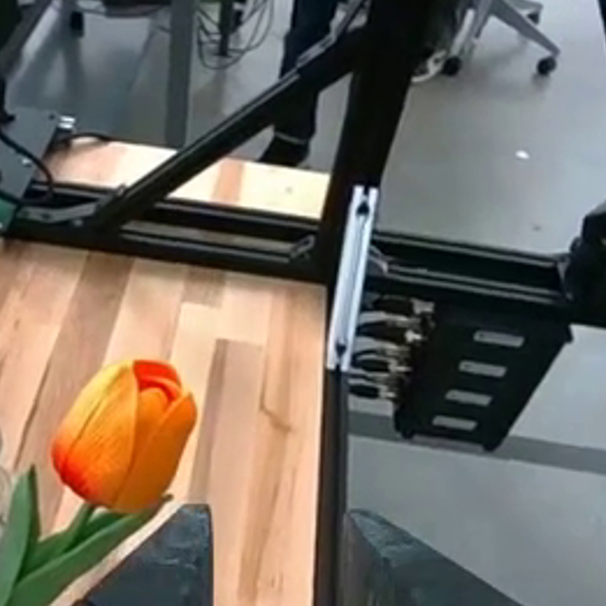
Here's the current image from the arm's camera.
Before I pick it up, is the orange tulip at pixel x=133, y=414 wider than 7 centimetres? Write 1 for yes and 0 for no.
0

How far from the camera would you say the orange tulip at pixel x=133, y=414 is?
approx. 0.193 metres

